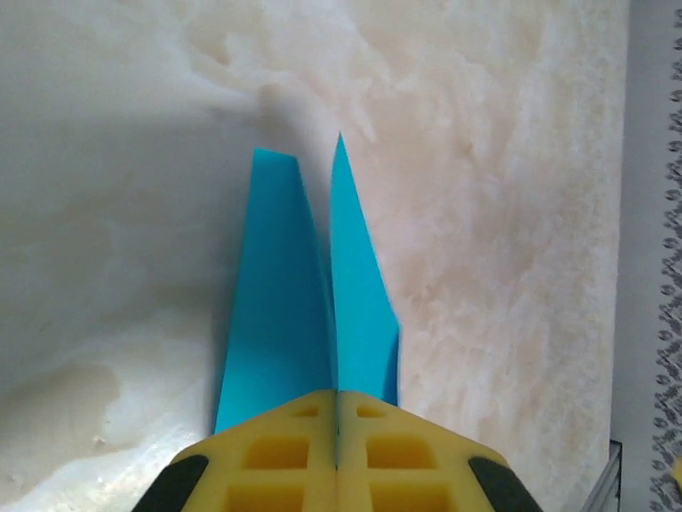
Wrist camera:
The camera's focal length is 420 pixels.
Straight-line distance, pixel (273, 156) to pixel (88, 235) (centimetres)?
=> 6.0 centimetres.
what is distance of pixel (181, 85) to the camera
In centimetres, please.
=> 11.5 centimetres.
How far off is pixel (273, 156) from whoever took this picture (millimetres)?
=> 137 millimetres.
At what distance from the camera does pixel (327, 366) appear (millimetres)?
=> 145 millimetres.
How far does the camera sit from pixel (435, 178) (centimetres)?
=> 20.8 centimetres.
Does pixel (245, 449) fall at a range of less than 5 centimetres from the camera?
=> Nope.
